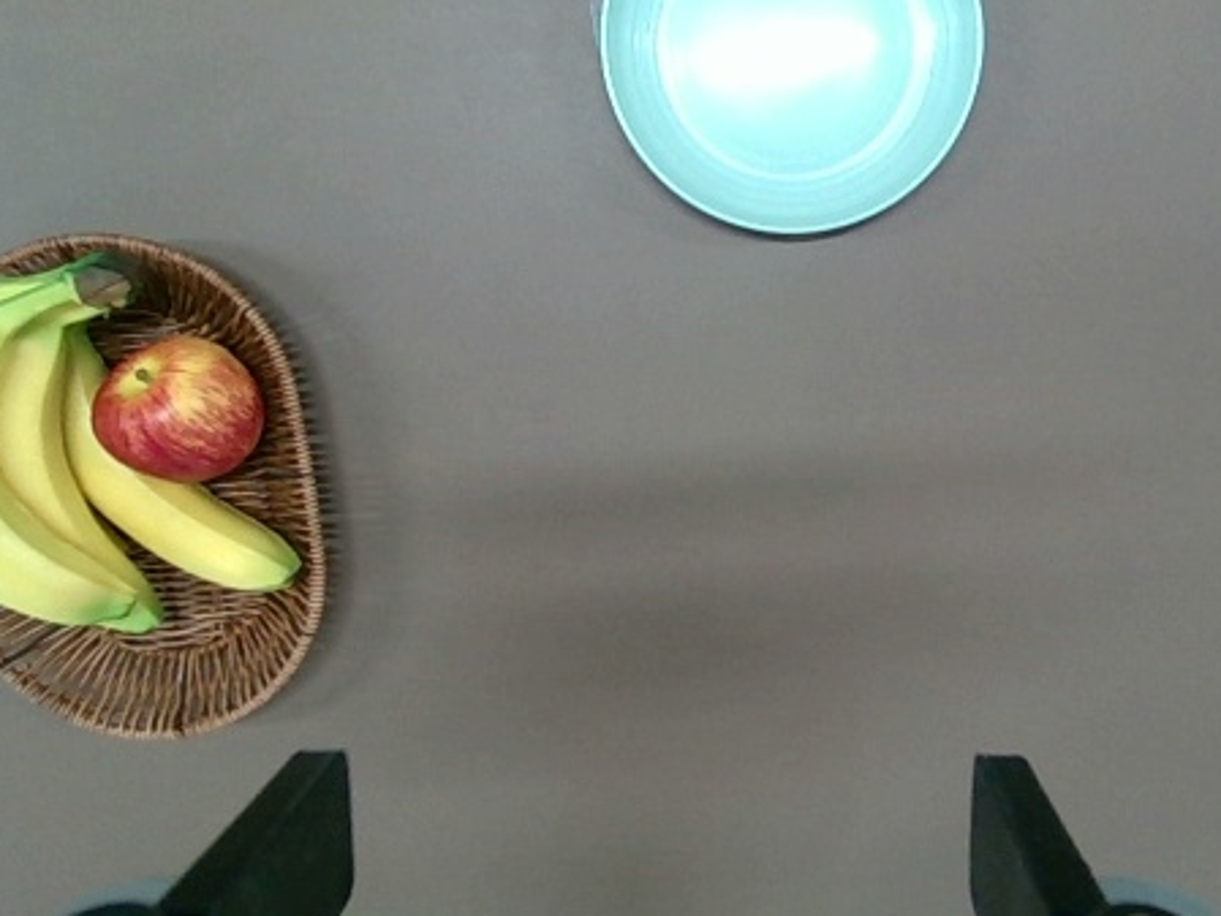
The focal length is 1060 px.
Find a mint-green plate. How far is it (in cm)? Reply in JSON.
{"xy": [792, 12], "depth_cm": 55.4}
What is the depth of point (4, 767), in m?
0.613
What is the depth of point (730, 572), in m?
0.601
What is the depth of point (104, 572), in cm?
52.4
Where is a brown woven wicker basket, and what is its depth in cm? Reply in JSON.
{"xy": [224, 650], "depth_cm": 59.1}
